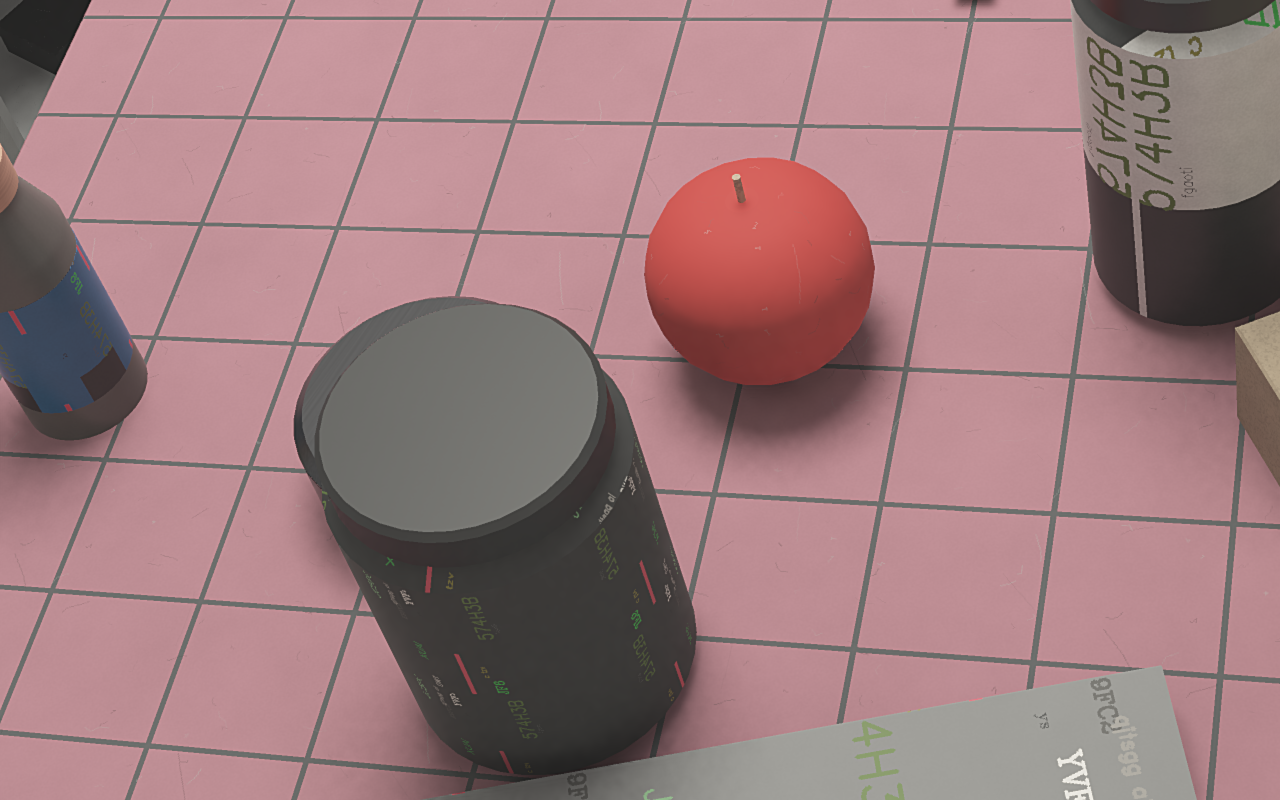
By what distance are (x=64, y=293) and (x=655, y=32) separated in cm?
23.9

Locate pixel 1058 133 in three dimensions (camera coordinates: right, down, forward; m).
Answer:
(0.139, -0.089, 0.849)

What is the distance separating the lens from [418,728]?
2.470ft

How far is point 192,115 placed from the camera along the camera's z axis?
940 mm

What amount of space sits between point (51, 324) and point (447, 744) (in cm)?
19.3

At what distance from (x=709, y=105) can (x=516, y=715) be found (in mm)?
273

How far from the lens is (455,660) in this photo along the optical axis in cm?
68.4

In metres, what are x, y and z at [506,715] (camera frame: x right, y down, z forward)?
(-0.037, 0.087, 0.703)

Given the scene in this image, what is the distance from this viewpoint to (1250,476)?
2.461 ft

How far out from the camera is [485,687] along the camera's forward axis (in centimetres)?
69.2

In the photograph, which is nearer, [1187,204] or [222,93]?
[1187,204]

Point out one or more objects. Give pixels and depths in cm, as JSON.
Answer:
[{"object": "jar", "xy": [507, 537], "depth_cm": 64.7}]

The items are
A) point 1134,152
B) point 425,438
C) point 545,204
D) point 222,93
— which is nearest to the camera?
point 425,438

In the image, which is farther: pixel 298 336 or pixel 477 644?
pixel 298 336

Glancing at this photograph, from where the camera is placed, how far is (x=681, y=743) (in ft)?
2.401

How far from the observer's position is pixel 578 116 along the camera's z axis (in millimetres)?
899

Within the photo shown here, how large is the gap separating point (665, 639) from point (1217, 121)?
0.211 metres

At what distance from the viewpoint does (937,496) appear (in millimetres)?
768
